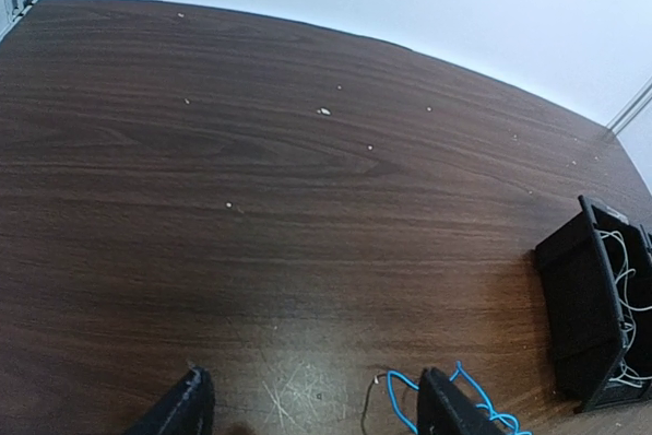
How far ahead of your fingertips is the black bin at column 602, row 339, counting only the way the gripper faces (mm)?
~80 mm.

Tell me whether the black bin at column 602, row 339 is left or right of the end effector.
Right.

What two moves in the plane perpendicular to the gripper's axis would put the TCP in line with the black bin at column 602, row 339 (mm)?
217 mm right, 94 mm down.

